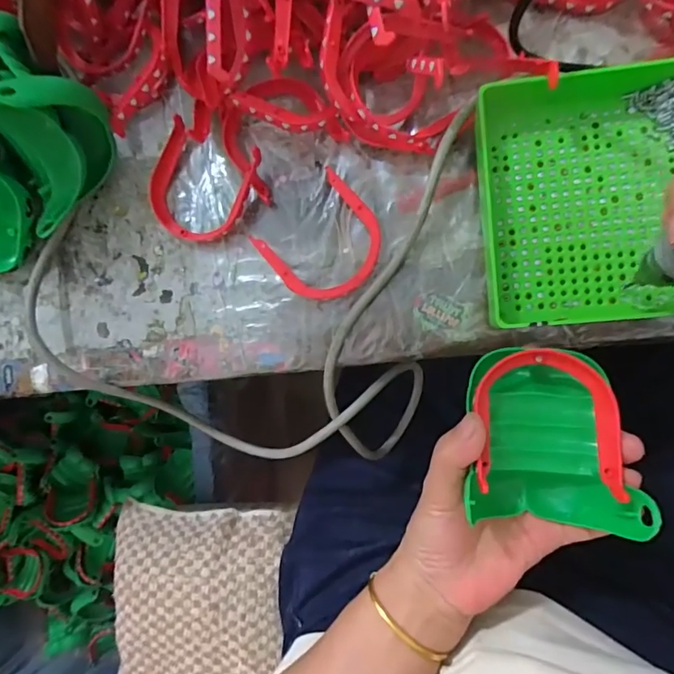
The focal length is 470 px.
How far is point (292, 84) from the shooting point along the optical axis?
0.331 m

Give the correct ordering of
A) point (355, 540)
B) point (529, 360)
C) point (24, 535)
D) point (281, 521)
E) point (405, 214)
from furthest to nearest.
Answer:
1. point (24, 535)
2. point (281, 521)
3. point (355, 540)
4. point (405, 214)
5. point (529, 360)

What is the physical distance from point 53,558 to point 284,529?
0.558 m

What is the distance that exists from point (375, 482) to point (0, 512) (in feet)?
2.376

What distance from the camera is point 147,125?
0.355 meters

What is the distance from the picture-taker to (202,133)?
1.059ft

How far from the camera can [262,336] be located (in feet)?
1.093

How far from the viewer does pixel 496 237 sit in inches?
12.01

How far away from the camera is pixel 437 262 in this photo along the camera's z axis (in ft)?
1.044

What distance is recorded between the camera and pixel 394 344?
32.6cm

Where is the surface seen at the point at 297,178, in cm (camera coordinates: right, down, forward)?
(-2.8, -11.2, 33.6)

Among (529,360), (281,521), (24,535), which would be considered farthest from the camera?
(24,535)

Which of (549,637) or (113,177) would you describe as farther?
(113,177)

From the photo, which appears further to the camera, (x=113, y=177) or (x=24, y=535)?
(x=24, y=535)

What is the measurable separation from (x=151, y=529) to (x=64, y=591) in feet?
1.599

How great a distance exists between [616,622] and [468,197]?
34.3cm

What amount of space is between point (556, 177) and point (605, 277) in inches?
2.78

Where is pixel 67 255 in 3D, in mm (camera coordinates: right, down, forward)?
(-201, -61, 353)

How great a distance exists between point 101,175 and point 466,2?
0.930 feet

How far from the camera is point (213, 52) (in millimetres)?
272

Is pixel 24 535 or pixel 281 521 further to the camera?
pixel 24 535

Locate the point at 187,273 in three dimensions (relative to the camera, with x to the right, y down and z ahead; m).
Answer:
(-0.108, -0.046, 0.343)

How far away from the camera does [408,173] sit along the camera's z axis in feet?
1.070
